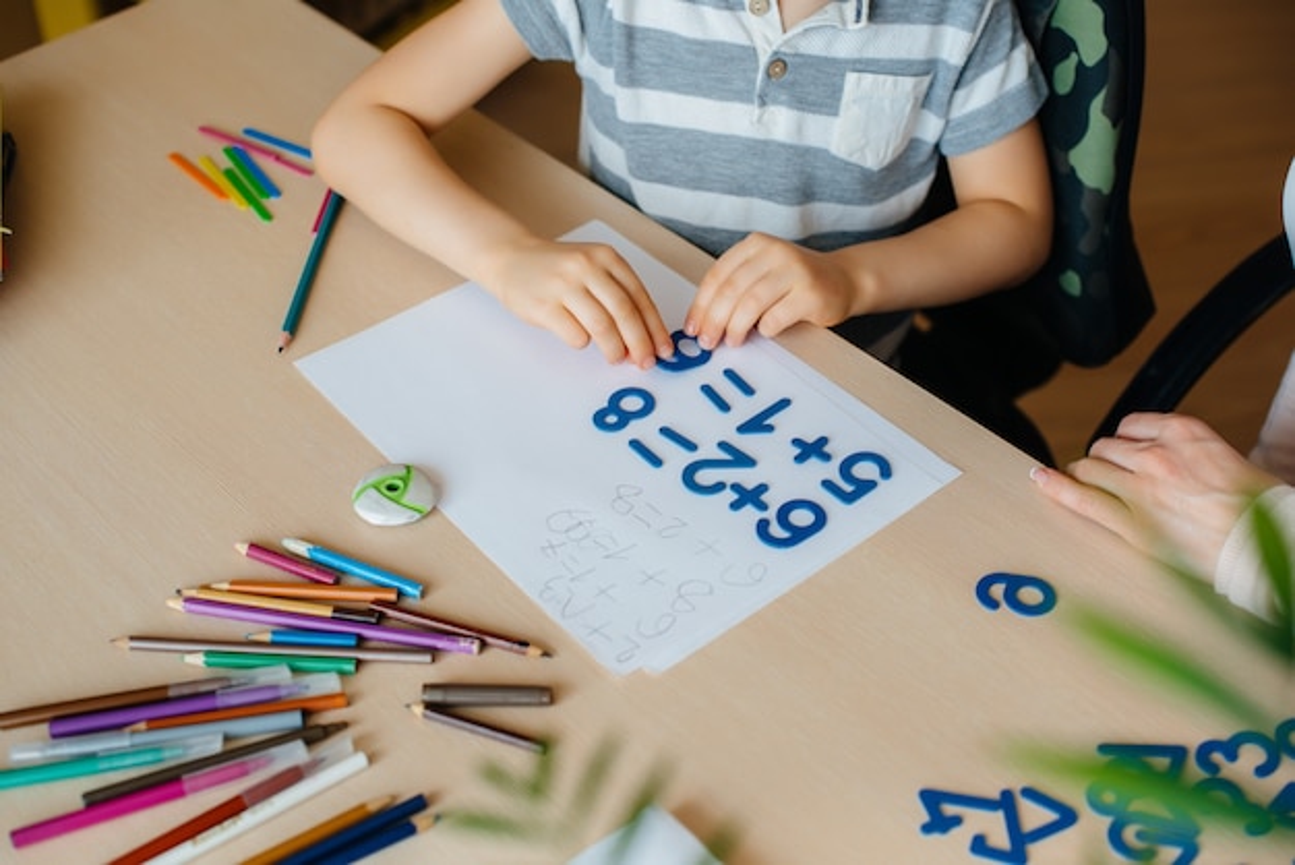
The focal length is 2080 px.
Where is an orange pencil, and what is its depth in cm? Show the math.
Position in the image: (247, 710)
Opposite edges: (127, 727), (348, 700)
Apparent size = sqrt((348 - 127)**2 + (727 - 700)**2) = 223 px
Physical size ~ 11.6 cm
Depth = focal length * physical size / apparent size = 2080 * 11.6 / 223 = 108.2 cm
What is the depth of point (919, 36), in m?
1.452
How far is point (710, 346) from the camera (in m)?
1.301
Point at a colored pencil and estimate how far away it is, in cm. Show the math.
Position in the image: (280, 650)
Opposite edges: (114, 642), (433, 659)
Apparent size = sqrt((433 - 114)**2 + (659 - 642)**2) = 319 px
Physical size ~ 17.0 cm
Depth = focal length * physical size / apparent size = 2080 * 17.0 / 319 = 110.8 cm
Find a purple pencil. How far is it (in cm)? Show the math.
Position in the image: (325, 623)
Opposite edges: (168, 603), (478, 648)
Apparent size = sqrt((478 - 168)**2 + (648 - 603)**2) = 313 px
Physical size ~ 16.9 cm
Depth = focal length * physical size / apparent size = 2080 * 16.9 / 313 = 112.3 cm
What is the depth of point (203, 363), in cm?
128.4
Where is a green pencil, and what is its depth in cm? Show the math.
Position in the image: (272, 661)
Opposite edges: (185, 657), (356, 665)
Apparent size = sqrt((356 - 185)**2 + (665 - 657)**2) = 171 px
Physical size ~ 9.1 cm
Depth = focal length * physical size / apparent size = 2080 * 9.1 / 171 = 110.7 cm
